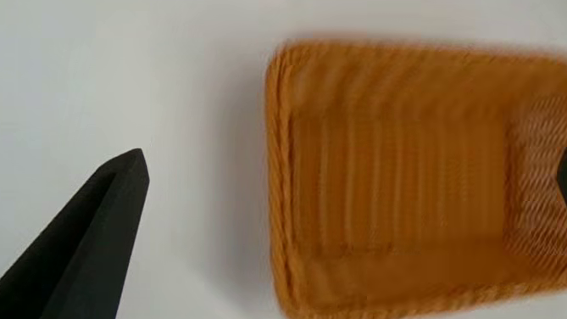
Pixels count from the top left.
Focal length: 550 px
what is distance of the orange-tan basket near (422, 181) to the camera roughly 500 millimetres
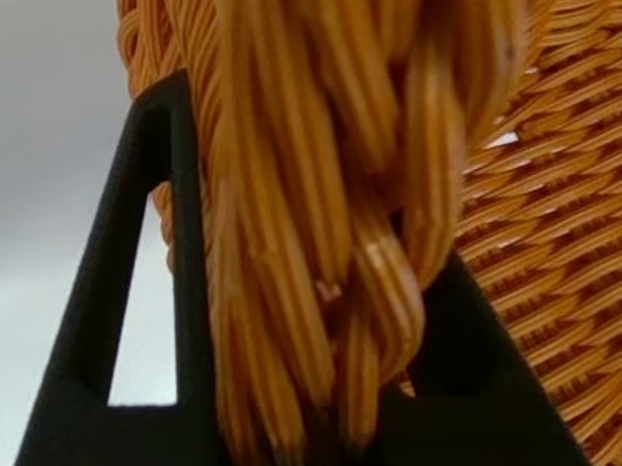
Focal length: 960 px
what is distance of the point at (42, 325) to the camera roughly 367 millimetres
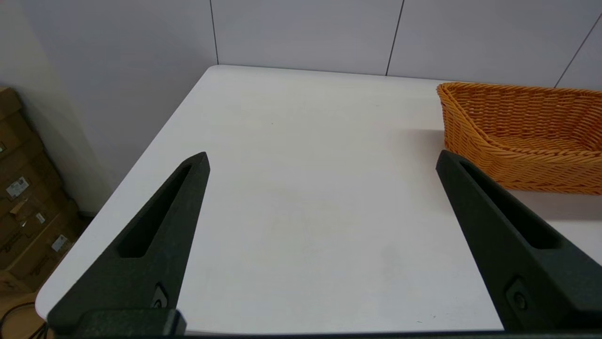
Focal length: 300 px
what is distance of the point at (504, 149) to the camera roughly 358 millimetres
